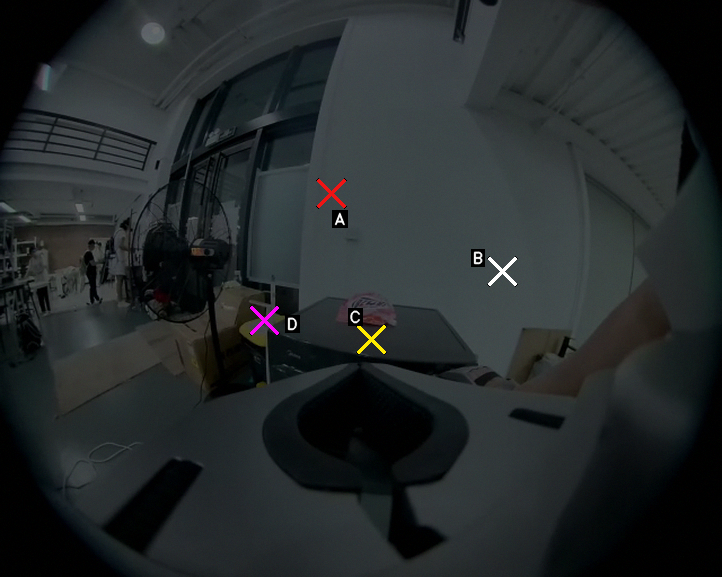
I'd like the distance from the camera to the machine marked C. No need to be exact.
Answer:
Approx. 19 inches.
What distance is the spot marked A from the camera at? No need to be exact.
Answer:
Approx. 45 inches.
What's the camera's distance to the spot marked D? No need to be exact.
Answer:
Approx. 46 inches.
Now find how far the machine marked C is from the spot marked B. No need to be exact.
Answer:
Approx. 43 inches.
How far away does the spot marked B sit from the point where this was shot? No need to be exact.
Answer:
Approx. 38 inches.
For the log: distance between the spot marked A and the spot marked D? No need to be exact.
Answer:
Approx. 42 inches.
